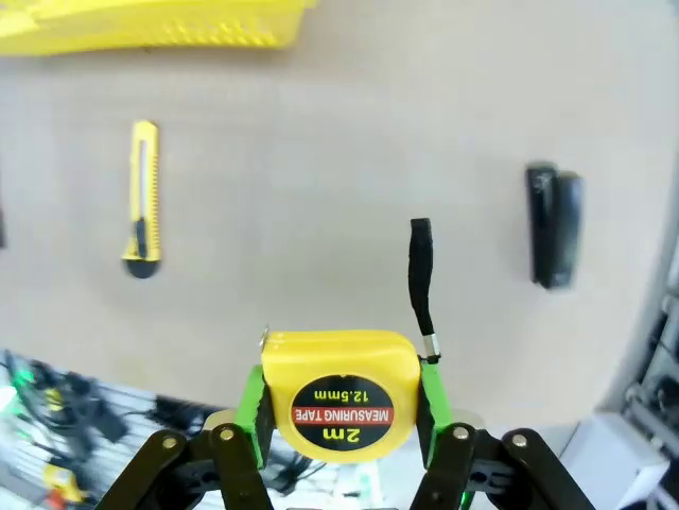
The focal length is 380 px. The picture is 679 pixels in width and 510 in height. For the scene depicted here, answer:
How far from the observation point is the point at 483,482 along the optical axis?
0.297ft

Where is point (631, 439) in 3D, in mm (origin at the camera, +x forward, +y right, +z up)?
(1272, 1343, -796)

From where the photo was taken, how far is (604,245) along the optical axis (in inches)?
13.85

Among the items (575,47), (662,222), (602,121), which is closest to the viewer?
(575,47)

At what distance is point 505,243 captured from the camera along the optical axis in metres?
0.346

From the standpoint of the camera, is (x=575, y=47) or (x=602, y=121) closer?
(x=575, y=47)

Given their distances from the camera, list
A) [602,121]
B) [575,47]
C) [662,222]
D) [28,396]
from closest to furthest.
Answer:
1. [575,47]
2. [602,121]
3. [662,222]
4. [28,396]

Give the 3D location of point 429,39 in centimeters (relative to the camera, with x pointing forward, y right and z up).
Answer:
(29.0, 7.8, 19.6)

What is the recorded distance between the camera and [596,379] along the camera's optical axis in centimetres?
40.0

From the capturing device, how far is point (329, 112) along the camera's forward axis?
30.7 cm

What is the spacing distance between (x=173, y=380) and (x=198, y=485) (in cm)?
32.0

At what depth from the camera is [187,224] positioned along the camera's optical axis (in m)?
0.330

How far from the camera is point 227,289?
1.146ft

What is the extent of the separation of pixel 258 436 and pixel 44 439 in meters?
0.731

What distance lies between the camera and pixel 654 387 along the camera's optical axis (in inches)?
52.44

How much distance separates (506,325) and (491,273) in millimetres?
62

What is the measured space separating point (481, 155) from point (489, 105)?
47 mm

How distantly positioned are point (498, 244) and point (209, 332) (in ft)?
0.957

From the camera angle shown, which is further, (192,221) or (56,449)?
(56,449)

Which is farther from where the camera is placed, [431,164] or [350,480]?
[350,480]

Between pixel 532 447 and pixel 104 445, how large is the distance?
750 mm

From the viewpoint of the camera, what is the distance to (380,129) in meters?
0.313

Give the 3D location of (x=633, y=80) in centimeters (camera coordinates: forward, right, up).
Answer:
(29.9, 32.5, 20.5)
